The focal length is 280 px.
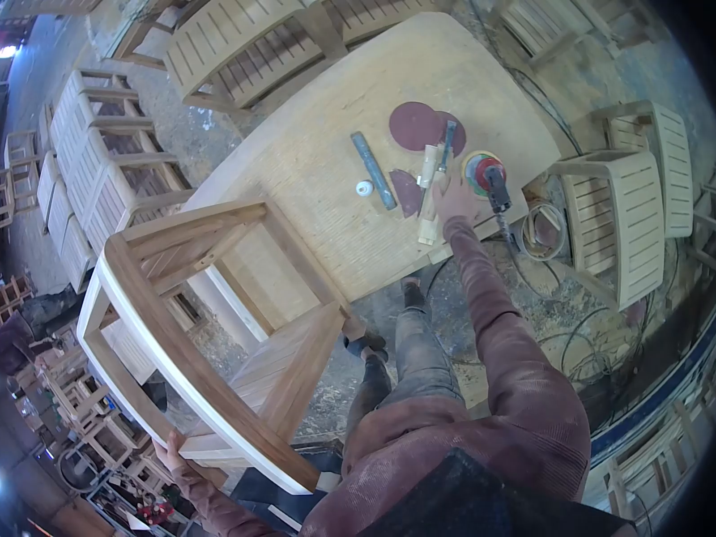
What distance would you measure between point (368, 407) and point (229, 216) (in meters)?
0.55

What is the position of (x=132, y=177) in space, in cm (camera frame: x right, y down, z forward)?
(-118.6, -50.6, 105.0)

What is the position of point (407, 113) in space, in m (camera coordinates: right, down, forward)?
(0.124, -0.355, 0.558)

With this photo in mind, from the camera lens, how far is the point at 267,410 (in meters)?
0.34

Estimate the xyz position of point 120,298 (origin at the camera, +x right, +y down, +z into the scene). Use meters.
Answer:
(-0.271, 0.035, 0.229)

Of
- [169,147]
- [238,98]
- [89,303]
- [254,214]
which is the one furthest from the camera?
[169,147]

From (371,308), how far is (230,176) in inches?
32.20

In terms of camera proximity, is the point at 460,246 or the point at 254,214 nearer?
the point at 460,246

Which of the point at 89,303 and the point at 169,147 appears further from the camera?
the point at 169,147

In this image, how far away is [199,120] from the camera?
1.06 metres

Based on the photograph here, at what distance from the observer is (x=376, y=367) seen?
1029mm

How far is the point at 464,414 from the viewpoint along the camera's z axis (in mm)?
416

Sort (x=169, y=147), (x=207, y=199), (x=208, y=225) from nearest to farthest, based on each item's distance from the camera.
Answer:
(x=208, y=225) → (x=207, y=199) → (x=169, y=147)

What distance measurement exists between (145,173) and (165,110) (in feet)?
1.26

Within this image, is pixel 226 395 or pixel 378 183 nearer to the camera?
pixel 226 395

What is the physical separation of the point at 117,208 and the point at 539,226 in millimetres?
1640

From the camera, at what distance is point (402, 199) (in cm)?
63.4

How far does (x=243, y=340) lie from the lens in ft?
2.77

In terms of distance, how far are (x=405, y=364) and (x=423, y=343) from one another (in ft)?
0.22

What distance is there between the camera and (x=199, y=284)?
0.80 meters

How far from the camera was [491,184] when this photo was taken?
514mm

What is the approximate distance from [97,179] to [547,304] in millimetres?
2144

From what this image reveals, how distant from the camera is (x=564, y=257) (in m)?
1.02
